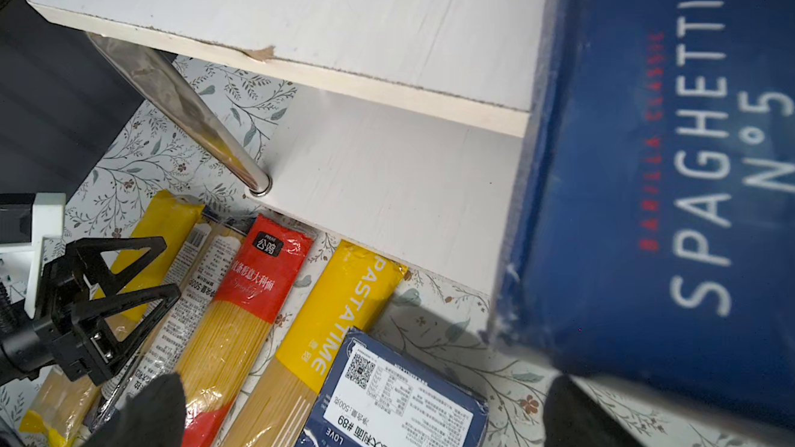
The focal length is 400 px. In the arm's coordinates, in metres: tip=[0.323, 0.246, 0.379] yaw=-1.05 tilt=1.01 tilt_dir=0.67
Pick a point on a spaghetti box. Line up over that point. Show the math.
Spaghetti box: pixel (386, 446)
Where the gripper would land: (438, 413)
Gap right in the picture: about -0.044 m
Gap up in the picture: about -0.023 m
Picture right, in the arm's axes = (cos(yaw), sin(yaw)) = (cos(-1.05), sin(-1.05)) = (0.498, -0.867)
Picture up, in the arm's axes = (-sin(yaw), cos(yaw)) = (0.867, 0.498)
Move = gap right * picture right + gap up * picture up = -0.044 * (0.498, -0.867) + (-0.023) * (0.867, 0.498) = (-0.042, 0.027) m
New position = tip + move = (0.323, 0.246) + (-0.042, 0.027) = (0.281, 0.273) m
Distance to move = sqrt((-0.042)^2 + 0.027^2) = 0.050 m
Lined up before moving (within 0.02 m)? 0.050 >= 0.02, so no
